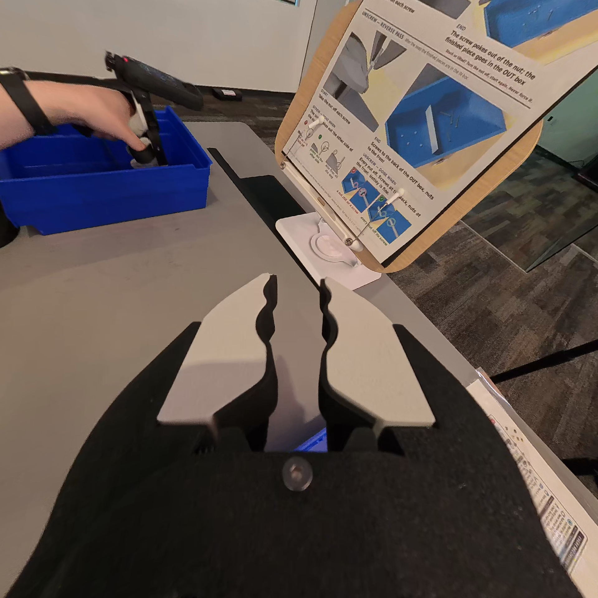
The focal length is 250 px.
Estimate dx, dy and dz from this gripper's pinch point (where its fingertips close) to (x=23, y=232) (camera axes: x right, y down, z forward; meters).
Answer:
(-0.431, -0.094, 0.250)

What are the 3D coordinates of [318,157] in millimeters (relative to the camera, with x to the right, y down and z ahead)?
(31, -227, 402)

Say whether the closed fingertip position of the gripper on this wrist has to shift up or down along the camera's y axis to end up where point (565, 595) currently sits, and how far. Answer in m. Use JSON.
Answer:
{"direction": "down", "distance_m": 0.056}

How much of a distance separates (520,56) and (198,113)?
2.729 metres

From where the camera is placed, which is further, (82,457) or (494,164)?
(494,164)

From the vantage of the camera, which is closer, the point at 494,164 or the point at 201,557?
the point at 201,557

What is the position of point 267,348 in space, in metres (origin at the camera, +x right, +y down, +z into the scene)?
(-0.010, 0.016, 0.082)

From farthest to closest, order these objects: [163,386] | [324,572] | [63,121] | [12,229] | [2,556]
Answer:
[12,229] > [63,121] > [2,556] > [163,386] > [324,572]

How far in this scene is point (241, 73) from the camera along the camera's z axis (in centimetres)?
263.8

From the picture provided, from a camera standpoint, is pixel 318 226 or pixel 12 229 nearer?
pixel 12 229

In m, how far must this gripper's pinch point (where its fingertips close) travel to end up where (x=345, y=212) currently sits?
0.271

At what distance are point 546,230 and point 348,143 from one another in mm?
3745

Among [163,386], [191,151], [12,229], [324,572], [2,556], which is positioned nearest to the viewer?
[324,572]

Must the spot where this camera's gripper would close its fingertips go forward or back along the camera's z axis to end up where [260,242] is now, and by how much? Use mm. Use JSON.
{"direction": "forward", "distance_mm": 373}

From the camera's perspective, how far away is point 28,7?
1.641 meters

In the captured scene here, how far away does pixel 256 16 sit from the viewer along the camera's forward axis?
2.360 meters

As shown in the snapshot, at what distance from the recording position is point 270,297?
0.122 metres

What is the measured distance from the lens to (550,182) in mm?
4023

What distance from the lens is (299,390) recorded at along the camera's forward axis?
0.367 metres

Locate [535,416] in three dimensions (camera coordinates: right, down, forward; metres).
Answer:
(1.263, 0.629, 1.339)

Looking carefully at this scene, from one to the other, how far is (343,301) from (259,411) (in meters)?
0.055

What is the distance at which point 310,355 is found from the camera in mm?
402

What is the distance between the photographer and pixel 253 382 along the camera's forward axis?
70mm

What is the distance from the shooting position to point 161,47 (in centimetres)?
214.2

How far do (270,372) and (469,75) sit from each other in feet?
1.241

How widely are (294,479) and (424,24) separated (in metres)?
0.455

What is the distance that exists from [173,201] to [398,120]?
39.6cm
